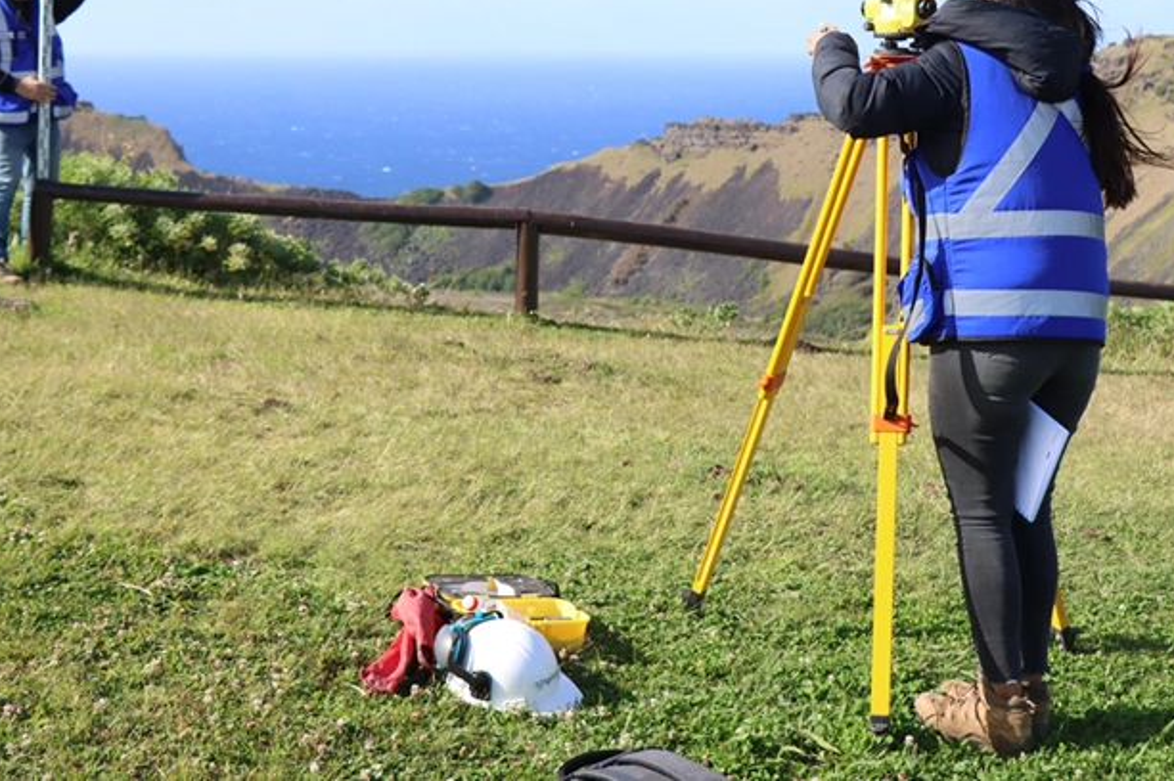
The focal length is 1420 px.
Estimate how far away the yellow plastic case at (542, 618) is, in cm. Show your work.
Edges: (499, 598), (574, 652)
Actual size ≈ 32.2 cm
Size in pixels = √((574 - 499)² + (652 - 598)²) = 92 px
Distance from the camera = focal length · actual size / size in pixels = 1420 · 32.2 / 92 = 497.0 cm
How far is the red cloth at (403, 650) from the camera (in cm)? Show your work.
Edges: (432, 588), (388, 694)
Actual size ≈ 37.3 cm
Size in pixels = √((432 - 388)² + (694 - 588)²) = 115 px
Distance from the camera = focal length · actual size / size in pixels = 1420 · 37.3 / 115 = 460.6 cm
